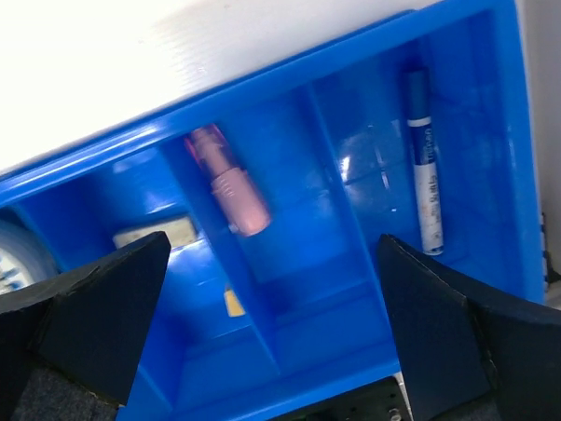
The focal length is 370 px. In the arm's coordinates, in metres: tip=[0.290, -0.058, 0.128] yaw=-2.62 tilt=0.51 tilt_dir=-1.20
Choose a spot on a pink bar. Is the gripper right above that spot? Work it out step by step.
Pink bar: pixel (228, 181)
Going straight down, the gripper lands at: (263, 165)
Gap right in the picture ~ -0.023 m
Gap up in the picture ~ -0.005 m
Picture right, in the arm's axes = (cos(yaw), sin(yaw)) = (cos(-2.62), sin(-2.62)) = (-0.867, -0.498)
Picture up, in the arm's axes = (-sin(yaw), cos(yaw)) = (0.498, -0.867)
Move = gap right * picture right + gap up * picture up = -0.023 * (-0.867, -0.498) + (-0.005) * (0.498, -0.867) = (0.017, 0.016) m
Target = tip + move = (0.290, -0.058) + (0.017, 0.016) = (0.307, -0.042) m
Length of the move = sqrt(0.017**2 + 0.016**2) = 0.023 m
Lined up (within 0.02 m)? 0.023 >= 0.02, so no
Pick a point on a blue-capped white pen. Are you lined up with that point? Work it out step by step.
Blue-capped white pen: pixel (424, 160)
Going straight down, the gripper lands at: (263, 165)
Gap right in the picture ~ 0.109 m
Gap up in the picture ~ 0.004 m
Picture right, in the arm's axes = (cos(yaw), sin(yaw)) = (cos(-2.62), sin(-2.62)) = (-0.867, -0.498)
Picture up, in the arm's axes = (-sin(yaw), cos(yaw)) = (0.498, -0.867)
Move = gap right * picture right + gap up * picture up = 0.109 * (-0.867, -0.498) + 0.004 * (0.498, -0.867) = (-0.093, -0.058) m
Target = tip + move = (0.290, -0.058) + (-0.093, -0.058) = (0.197, -0.116) m
Length of the move = sqrt((-0.093)**2 + (-0.058)**2) = 0.110 m
Lined up (within 0.02 m)? 0.110 >= 0.02, so no
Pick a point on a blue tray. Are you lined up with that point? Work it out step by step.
Blue tray: pixel (482, 86)
Going straight down, the gripper lands at: (263, 165)
Gap right in the picture ~ 0.109 m
Gap up in the picture ~ 0.057 m
Picture right, in the arm's axes = (cos(yaw), sin(yaw)) = (cos(-2.62), sin(-2.62)) = (-0.867, -0.498)
Picture up, in the arm's axes = (-sin(yaw), cos(yaw)) = (0.498, -0.867)
Move = gap right * picture right + gap up * picture up = 0.109 * (-0.867, -0.498) + 0.057 * (0.498, -0.867) = (-0.066, -0.104) m
Target = tip + move = (0.290, -0.058) + (-0.066, -0.104) = (0.224, -0.162) m
Length of the move = sqrt((-0.066)**2 + (-0.104)**2) = 0.123 m
Lined up (within 0.02 m)? 0.123 >= 0.02, so no
